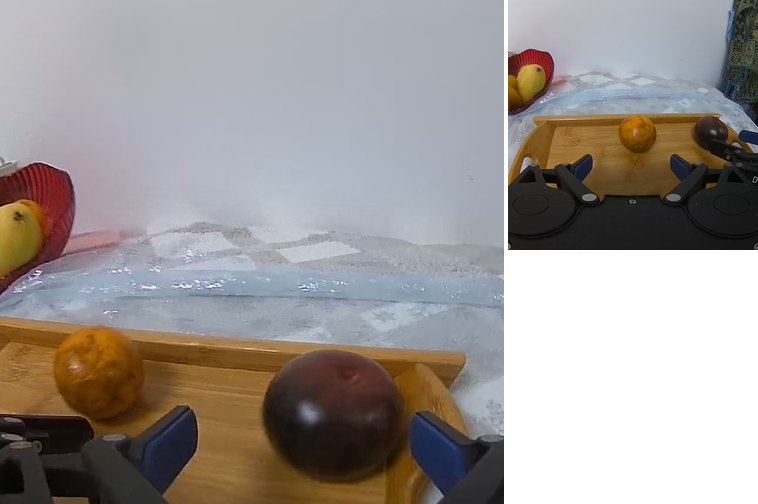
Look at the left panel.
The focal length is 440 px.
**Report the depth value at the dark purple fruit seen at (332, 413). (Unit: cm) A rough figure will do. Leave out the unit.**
18

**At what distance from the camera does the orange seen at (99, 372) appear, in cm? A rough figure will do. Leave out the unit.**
21

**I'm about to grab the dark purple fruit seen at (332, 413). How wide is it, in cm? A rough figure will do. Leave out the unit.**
6

